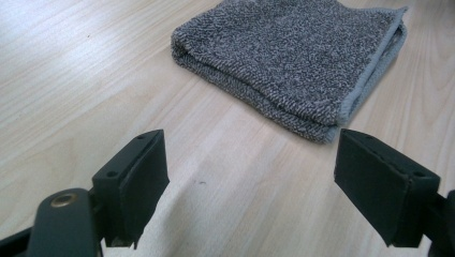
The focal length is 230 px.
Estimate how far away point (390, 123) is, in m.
0.160
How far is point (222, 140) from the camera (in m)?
0.145
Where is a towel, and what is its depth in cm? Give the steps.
Location: (297, 55)
Endpoints: (171, 54), (380, 77)
Size in the image = sqrt((380 - 171)**2 + (77 - 54)**2) = 210 px
Actual size ~ 15.2 cm
Distance from the camera = focal length * actual size / size in the image = 230 * 15.2 / 210 = 16.6 cm
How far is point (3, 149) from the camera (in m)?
0.133
